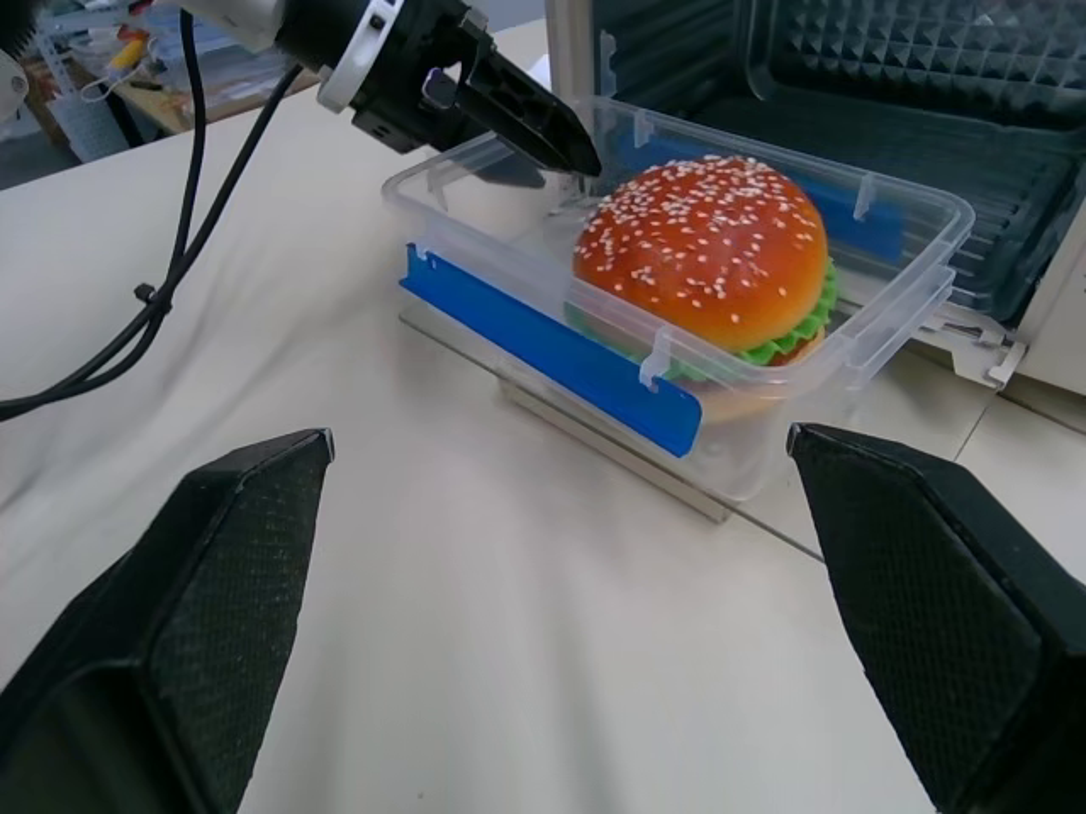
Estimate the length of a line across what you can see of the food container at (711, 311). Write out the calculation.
True size ≈ 18.5 cm
Endpoints: (411, 228), (886, 360)
Size in pixels = √((886 − 411)² + (360 − 228)²) = 493 px
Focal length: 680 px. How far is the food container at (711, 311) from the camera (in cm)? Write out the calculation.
Depth = focal length × true size / size in pixels = 680 × 18.5 / 493 = 25.5 cm
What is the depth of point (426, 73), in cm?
27.0
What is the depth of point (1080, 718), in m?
0.05
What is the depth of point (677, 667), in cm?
21.8
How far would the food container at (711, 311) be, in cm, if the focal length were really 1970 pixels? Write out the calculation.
Depth = focal length × true size / size in pixels = 1970 × 18.5 / 493 = 73.9 cm
